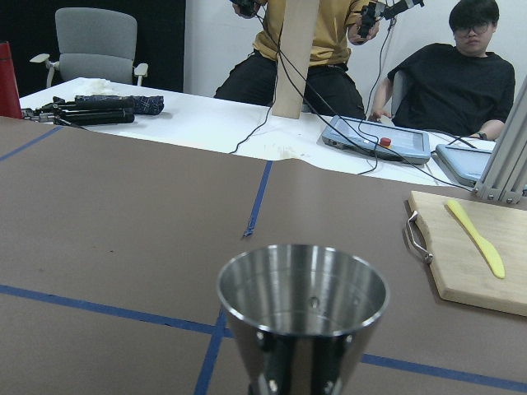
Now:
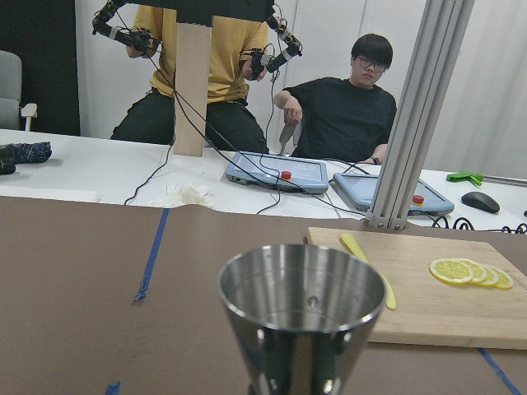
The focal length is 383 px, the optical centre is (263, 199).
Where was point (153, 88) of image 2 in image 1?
[255, 50]
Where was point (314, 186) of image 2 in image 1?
[415, 155]
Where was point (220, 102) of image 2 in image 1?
[320, 66]
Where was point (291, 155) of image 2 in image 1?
[390, 123]
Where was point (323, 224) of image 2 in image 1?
[427, 189]
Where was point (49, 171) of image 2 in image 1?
[162, 123]
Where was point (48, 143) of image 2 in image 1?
[161, 97]
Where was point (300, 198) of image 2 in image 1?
[398, 167]
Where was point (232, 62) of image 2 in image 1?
[336, 24]
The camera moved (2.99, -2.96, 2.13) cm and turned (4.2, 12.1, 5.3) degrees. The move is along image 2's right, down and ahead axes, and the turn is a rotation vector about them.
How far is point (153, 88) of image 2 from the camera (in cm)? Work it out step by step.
Same point in image 1: (255, 50)
Lens distortion: small
Without the rotation = (255, 50) rotated by (-4.2, -12.1, -5.3) degrees = (161, 83)
Shift in x = 161 - 153 = 8 px, too small to triangulate
Estimated depth ~ 160.3 cm
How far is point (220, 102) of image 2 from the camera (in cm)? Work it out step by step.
Same point in image 1: (320, 66)
Lens distortion: small
Without the rotation = (320, 66) rotated by (-4.2, -12.1, -5.3) degrees = (227, 97)
Shift in x = 227 - 220 = 7 px, too small to triangulate
Estimated depth ~ 158.8 cm
